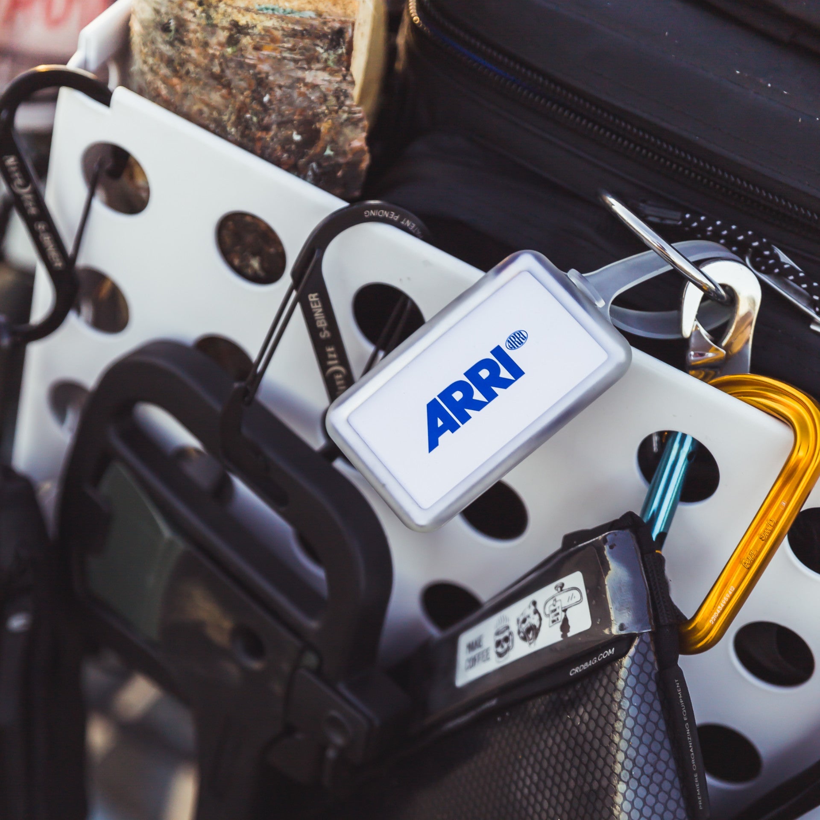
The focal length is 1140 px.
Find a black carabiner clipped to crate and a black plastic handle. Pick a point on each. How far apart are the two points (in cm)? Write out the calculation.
Black carabiner clipped to crate: at (317, 326), depth ~ 38.1 cm
Black plastic handle: at (220, 529), depth ~ 43.0 cm
Offset across the image ~ 8.3 cm
Depth offset = 43.0 - 38.1 = 4.9 cm
Straight-line distance = sqrt(offset across the image**2 + depth offset**2) = sqrt(8.3**2 + 4.9**2) = 9.6 cm
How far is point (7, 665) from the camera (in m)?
0.42
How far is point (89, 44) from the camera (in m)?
0.41
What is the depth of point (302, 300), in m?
0.38
